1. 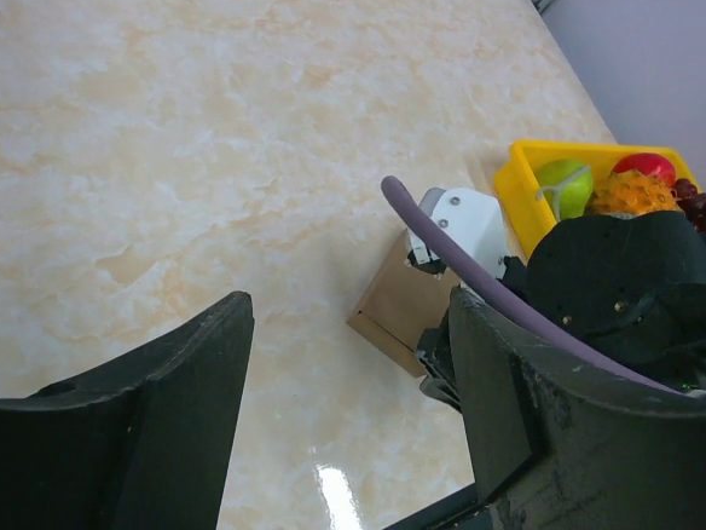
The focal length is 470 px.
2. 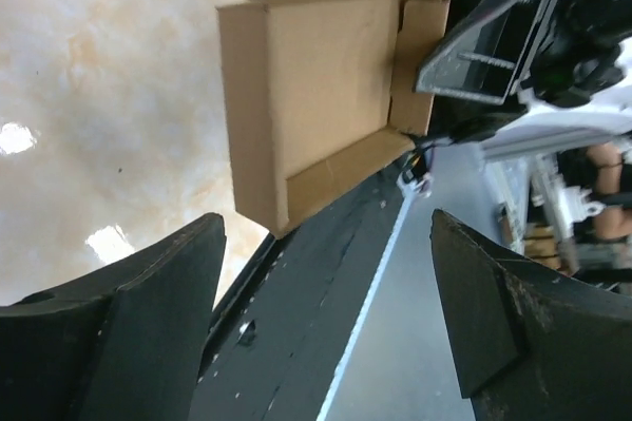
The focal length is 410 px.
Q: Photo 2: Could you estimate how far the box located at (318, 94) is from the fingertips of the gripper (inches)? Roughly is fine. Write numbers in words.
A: Three inches.
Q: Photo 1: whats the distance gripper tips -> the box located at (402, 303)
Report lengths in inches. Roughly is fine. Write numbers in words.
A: Eleven inches.
